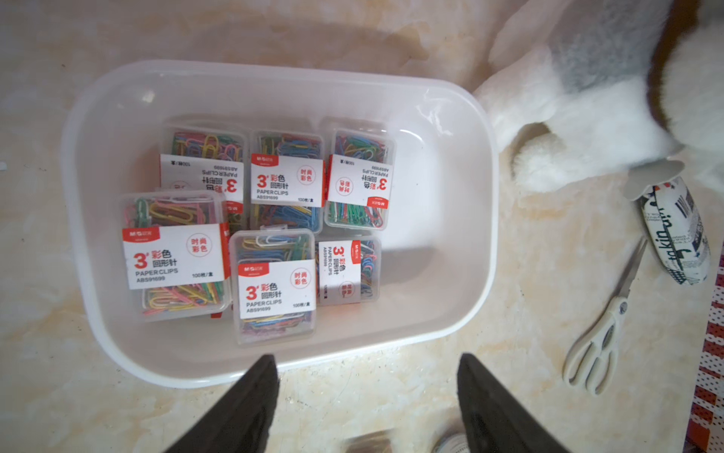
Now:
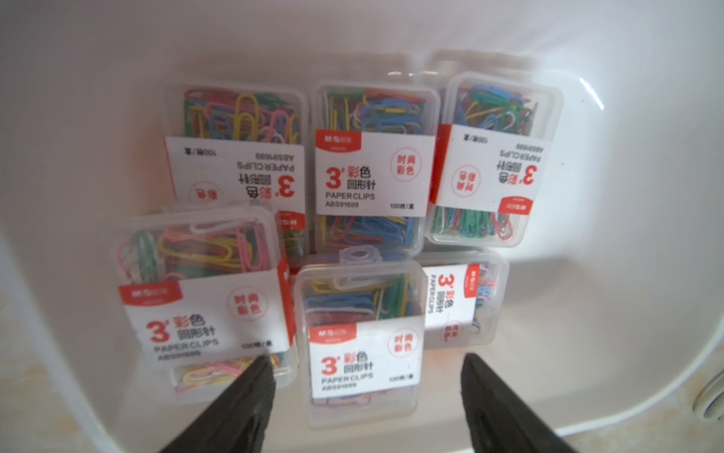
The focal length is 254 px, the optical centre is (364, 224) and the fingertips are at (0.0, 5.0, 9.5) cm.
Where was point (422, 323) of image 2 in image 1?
[314, 266]
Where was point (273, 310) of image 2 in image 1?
[215, 251]
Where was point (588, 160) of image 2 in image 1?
[432, 182]
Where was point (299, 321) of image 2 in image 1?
[232, 263]
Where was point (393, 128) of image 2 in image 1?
[300, 155]
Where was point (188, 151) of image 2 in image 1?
[173, 162]
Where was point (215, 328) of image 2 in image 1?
[177, 260]
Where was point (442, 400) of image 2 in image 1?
[335, 330]
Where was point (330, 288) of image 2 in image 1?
[254, 246]
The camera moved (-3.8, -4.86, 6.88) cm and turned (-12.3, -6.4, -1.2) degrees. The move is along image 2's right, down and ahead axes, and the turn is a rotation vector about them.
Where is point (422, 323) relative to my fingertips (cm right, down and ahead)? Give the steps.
In image 1: (314, 266)
Lens distortion: small
Without the rotation = (314, 266) rotated by (12.3, 6.4, 1.2) degrees = (343, 210)
Parallax in y = 210 - 323 = -113 px
Pixels from centre = 210 - 224 = -14 px
Depth = (focal length * move down - pixels from centre * move ahead) / parallax = (254 * (-4.86) - (-14) * 6.88) / (-113) = (-1234.44 - (-96.32)) / (-113) = -1138.12 / (-113) = 10.1 cm
Right of the camera ≈ 2.3 cm
Down from the camera ≈ 3.6 cm
Offset = (right, down, depth) - fingertips = (2.3, 3.6, 10.1) - (0.0, 5.0, 9.5) = (2.3, -1.4, 0.6) cm
Is that point where the fingertips would close? maybe
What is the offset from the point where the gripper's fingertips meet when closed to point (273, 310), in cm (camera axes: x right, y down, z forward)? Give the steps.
In image 1: (215, 251)
Lens distortion: small
Without the rotation = (215, 251) rotated by (12.3, 6.4, 1.2) degrees = (251, 194)
Parallax in y = 194 - 310 = -116 px
Pixels from centre = 194 - 224 = -30 px
Depth = (focal length * move down - pixels from centre * move ahead) / parallax = (254 * (-4.86) - (-30) * 6.88) / (-116) = (-1234.44 - (-206.4)) / (-116) = -1028.04 / (-116) = 8.9 cm
Right of the camera ≈ -3.2 cm
Down from the camera ≈ 2.8 cm
Offset = (right, down, depth) - fingertips = (-3.2, 2.8, 8.9) - (0.0, 5.0, 9.5) = (-3.2, -2.2, -0.6) cm
Is that point where the fingertips would close? no
